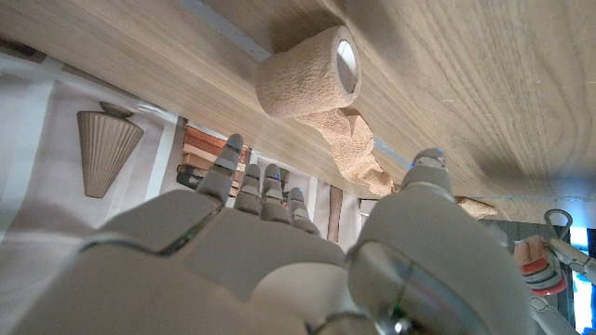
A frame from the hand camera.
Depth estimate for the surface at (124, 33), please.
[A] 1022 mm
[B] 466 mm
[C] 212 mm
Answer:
C
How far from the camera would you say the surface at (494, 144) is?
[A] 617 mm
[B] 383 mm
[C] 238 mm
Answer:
C
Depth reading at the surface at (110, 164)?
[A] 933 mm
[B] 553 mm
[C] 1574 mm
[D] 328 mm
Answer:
D
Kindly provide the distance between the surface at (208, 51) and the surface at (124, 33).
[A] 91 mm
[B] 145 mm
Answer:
A
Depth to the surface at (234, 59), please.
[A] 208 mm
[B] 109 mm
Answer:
A
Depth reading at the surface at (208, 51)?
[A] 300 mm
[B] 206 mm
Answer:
B
